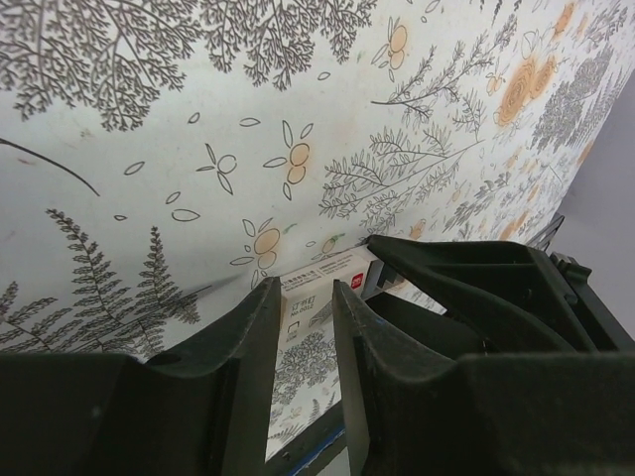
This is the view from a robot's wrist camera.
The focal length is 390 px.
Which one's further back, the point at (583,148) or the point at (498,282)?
The point at (583,148).
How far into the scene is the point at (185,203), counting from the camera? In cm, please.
12.0 cm.
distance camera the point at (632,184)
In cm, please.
56.5 cm.
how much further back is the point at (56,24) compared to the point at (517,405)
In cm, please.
4.6 cm.
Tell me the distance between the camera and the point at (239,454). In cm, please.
7.0 cm.
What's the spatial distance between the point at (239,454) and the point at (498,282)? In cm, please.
15.1 cm.
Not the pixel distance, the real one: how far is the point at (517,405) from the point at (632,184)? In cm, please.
71.0 cm.
